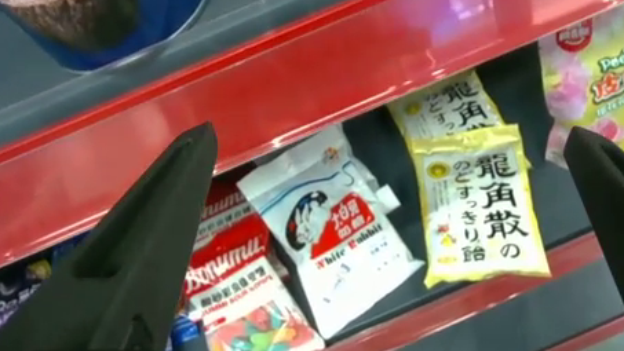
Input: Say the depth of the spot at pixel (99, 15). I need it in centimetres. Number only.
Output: 14.8
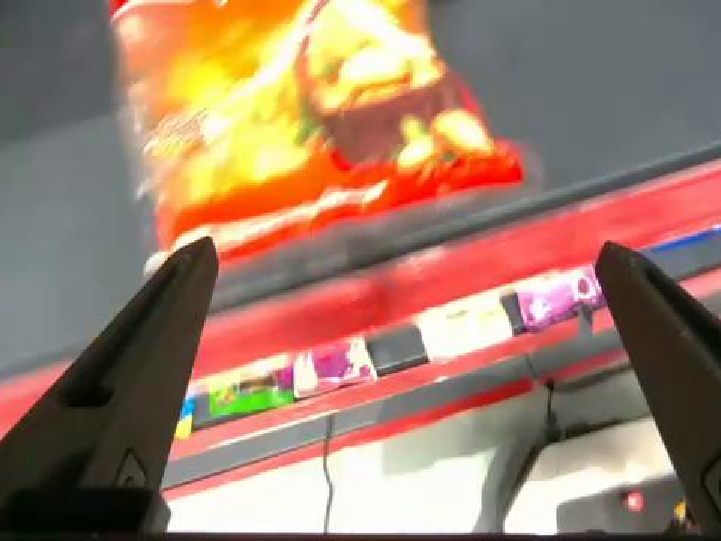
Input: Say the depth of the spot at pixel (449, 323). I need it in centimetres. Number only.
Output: 61.0
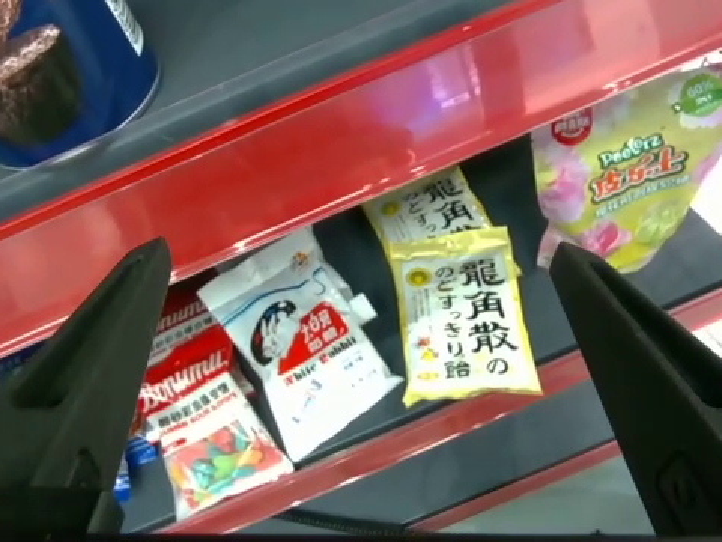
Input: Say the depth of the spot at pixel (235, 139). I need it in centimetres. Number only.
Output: 14.9
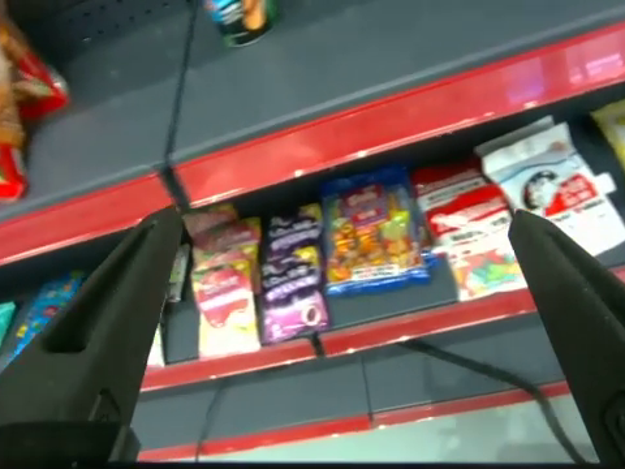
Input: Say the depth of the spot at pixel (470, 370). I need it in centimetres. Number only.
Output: 93.9
